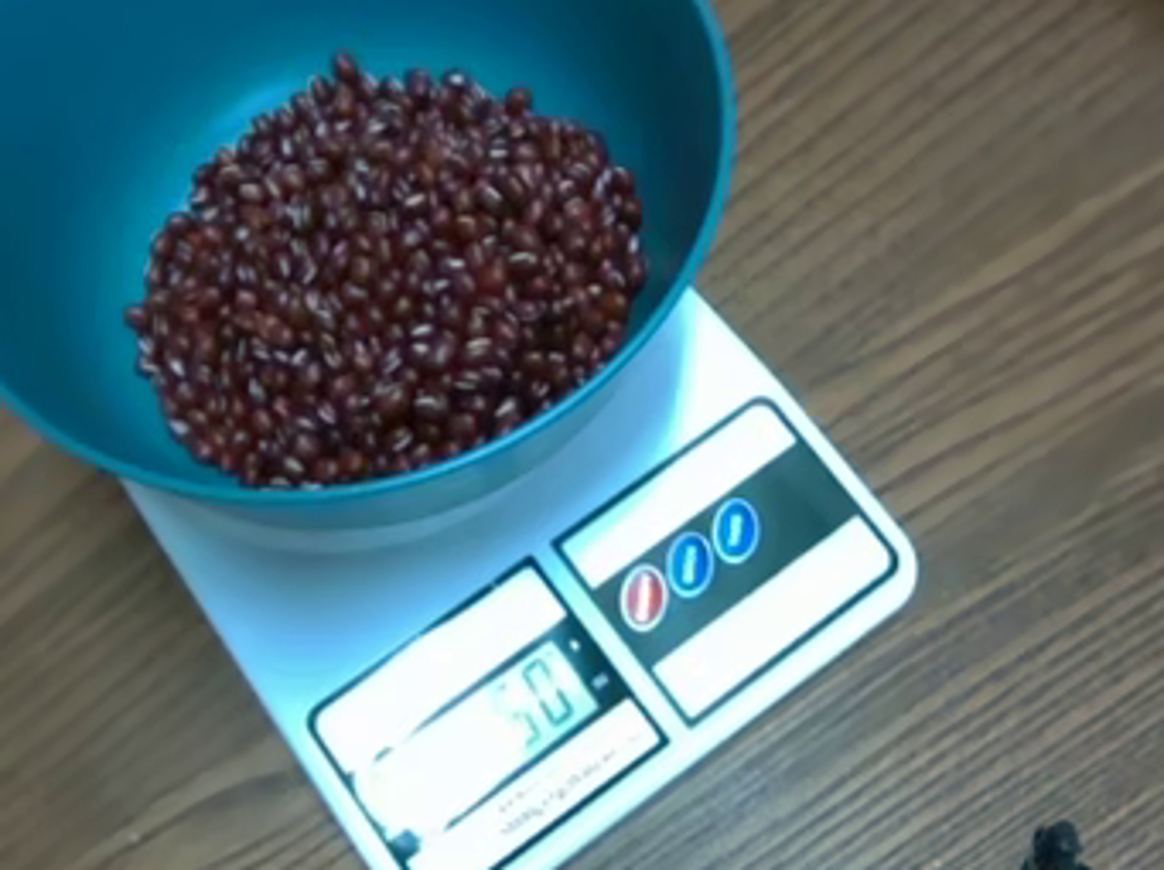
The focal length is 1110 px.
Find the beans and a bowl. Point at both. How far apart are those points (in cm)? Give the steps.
Beans: pixel (394, 274), depth ≈ 26.1 cm
Bowl: pixel (35, 104), depth ≈ 25.5 cm
Offset in the image plane ≈ 9.1 cm
Depth offset = 26.1 - 25.5 = 0.6 cm
Total distance = sqrt(offset in the image plane^2 + depth offset^2) = sqrt(9.1^2 + 0.6^2) = 9.1 cm
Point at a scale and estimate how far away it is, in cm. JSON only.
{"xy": [718, 547], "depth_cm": 27.3}
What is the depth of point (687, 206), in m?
0.231
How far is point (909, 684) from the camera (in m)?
0.276
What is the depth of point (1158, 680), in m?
0.271
